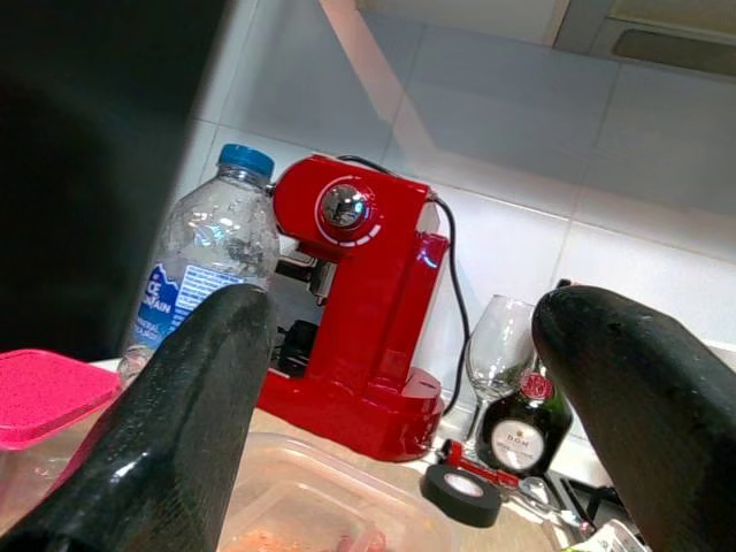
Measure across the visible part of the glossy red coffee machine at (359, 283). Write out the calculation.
Real span: about 28.8 cm
Endpoints: (348, 447), (367, 168)
Span in pixels = sqrt((367 - 348)^2 + (447 - 168)^2) = 280 px
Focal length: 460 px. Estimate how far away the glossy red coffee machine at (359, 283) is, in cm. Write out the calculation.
Distance = focal length * real span / span in pixels = 460 * 28.8 / 280 = 47.3 cm
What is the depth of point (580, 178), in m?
0.65
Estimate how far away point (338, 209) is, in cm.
48.4
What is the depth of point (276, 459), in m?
0.27
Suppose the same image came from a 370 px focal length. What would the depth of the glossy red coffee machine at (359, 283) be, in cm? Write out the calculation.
Distance = focal length * real span / span in pixels = 370 * 28.8 / 280 = 38.1 cm
